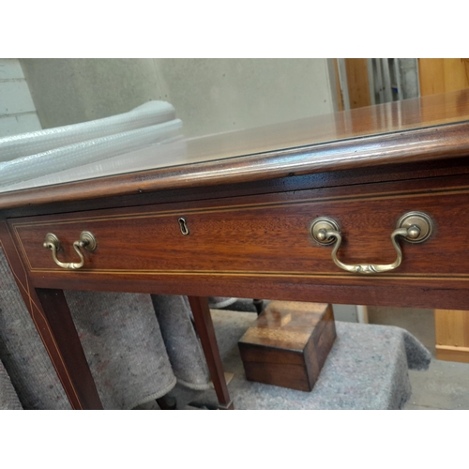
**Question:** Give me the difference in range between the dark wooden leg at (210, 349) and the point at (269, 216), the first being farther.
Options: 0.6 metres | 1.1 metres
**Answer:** 0.6 metres

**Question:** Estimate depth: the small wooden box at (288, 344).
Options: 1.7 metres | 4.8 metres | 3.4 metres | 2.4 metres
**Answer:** 1.7 metres

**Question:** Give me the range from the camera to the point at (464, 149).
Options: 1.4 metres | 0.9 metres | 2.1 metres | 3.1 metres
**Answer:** 0.9 metres

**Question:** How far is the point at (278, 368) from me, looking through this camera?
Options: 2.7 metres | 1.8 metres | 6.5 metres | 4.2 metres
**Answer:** 1.8 metres

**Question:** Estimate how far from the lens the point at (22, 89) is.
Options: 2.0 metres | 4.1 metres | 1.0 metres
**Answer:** 2.0 metres

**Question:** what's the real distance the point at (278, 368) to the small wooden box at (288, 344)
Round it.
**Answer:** 0.1 metres

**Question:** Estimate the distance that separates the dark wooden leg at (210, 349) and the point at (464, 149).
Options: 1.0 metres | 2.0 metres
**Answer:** 1.0 metres

